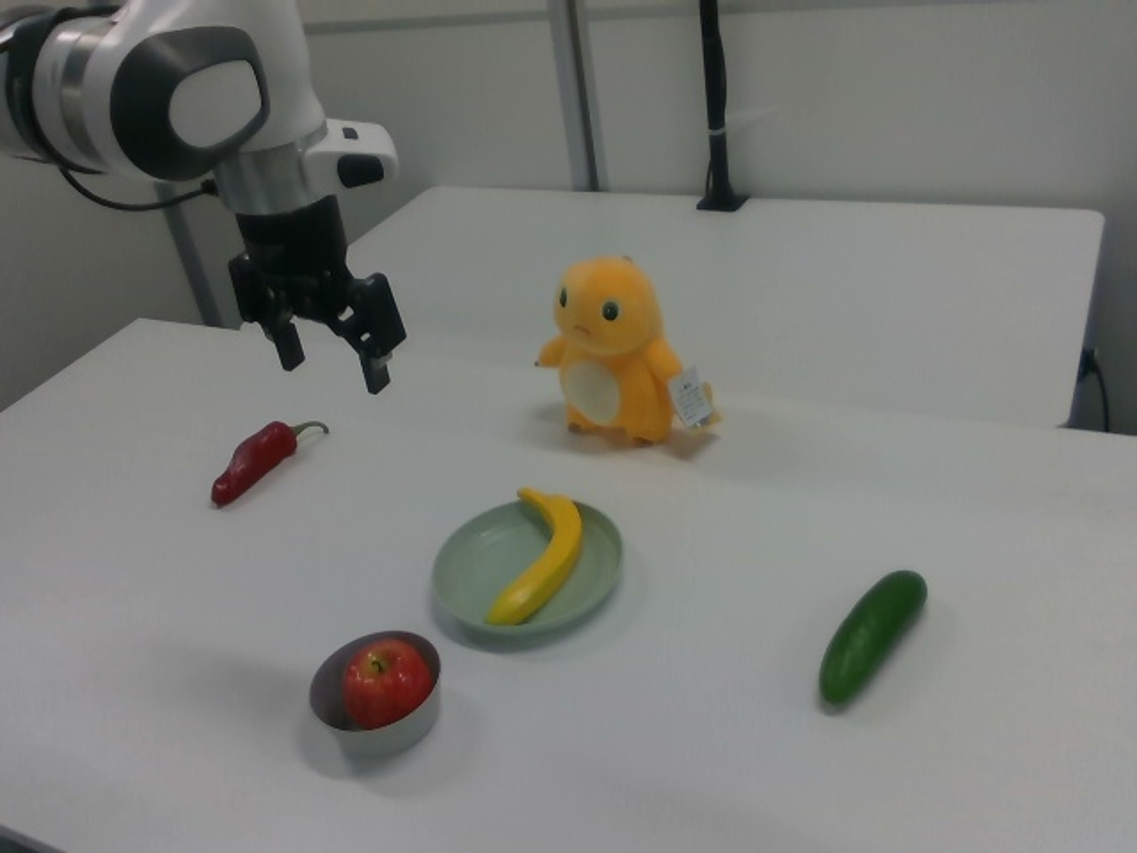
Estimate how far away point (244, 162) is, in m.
0.743
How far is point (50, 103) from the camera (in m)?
0.657
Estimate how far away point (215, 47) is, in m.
0.662
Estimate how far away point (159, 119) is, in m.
0.640
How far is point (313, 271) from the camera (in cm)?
80.6
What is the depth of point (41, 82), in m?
0.657
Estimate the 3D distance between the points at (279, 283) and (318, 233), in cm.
7.5
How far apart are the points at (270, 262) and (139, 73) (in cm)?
19.1
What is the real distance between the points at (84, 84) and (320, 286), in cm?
23.2
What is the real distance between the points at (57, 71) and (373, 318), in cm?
26.7
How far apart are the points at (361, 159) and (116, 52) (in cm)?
18.4
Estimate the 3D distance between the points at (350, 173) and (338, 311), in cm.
11.7
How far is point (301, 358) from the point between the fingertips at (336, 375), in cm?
4.5
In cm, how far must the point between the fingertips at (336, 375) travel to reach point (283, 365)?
4.9
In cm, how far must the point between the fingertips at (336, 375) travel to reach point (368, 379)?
5.1
